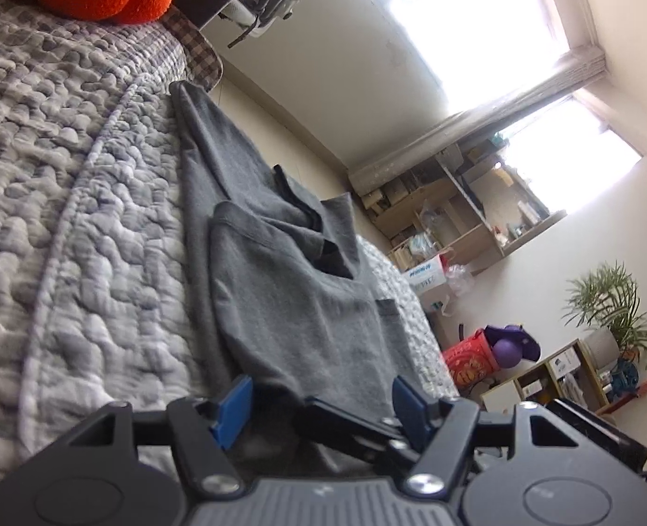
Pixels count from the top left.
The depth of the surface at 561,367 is 1.41 meters.
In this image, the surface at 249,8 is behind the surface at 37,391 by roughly 1.08 meters.
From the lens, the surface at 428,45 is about 2.06 meters away.
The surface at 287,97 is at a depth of 2.18 meters.
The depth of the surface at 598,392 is 1.22 meters.
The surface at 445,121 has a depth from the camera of 2.38 meters.
